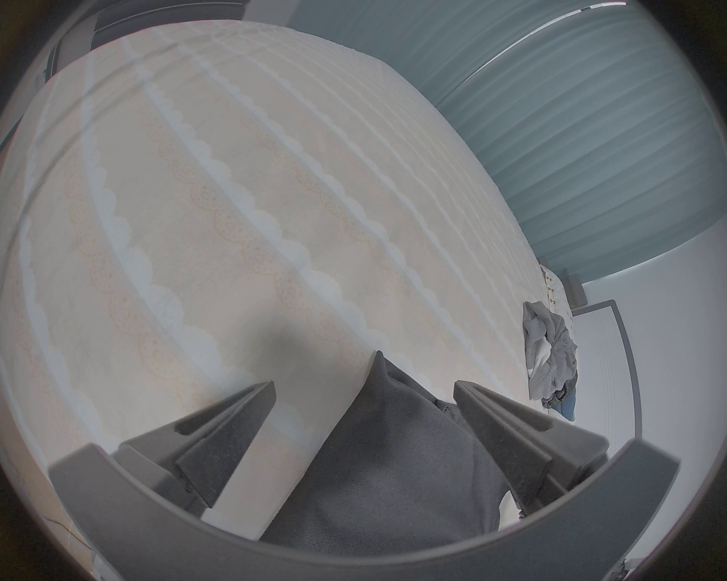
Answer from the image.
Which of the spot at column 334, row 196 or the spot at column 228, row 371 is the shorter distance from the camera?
The spot at column 228, row 371
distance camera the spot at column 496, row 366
9.6 inches
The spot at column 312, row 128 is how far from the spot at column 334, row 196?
3.9 inches
